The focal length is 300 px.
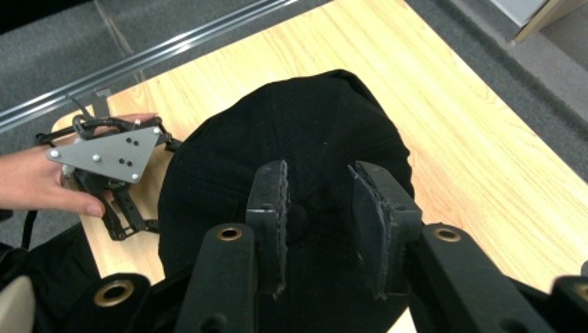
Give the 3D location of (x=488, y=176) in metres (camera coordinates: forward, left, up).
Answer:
(0.408, -0.266, -0.015)

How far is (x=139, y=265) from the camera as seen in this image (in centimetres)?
35.5

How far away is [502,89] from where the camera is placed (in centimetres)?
119.5

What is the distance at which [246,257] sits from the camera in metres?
0.064

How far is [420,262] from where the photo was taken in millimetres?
67

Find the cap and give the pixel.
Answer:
(319, 118)

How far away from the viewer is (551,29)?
131.2cm

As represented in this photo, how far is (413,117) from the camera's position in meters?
0.440

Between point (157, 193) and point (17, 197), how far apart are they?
0.132 meters

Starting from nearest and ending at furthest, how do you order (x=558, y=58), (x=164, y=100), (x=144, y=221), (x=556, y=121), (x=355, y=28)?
(x=144, y=221) < (x=164, y=100) < (x=355, y=28) < (x=556, y=121) < (x=558, y=58)

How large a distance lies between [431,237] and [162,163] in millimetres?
389

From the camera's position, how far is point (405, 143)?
0.424 metres

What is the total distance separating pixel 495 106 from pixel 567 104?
1.064m

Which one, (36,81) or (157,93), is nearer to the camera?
(157,93)

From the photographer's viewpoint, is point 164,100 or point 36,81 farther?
point 36,81

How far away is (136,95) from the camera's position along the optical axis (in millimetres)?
445

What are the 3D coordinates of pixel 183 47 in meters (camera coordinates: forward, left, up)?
(1.221, 0.446, 0.481)

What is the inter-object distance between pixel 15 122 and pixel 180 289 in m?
1.436
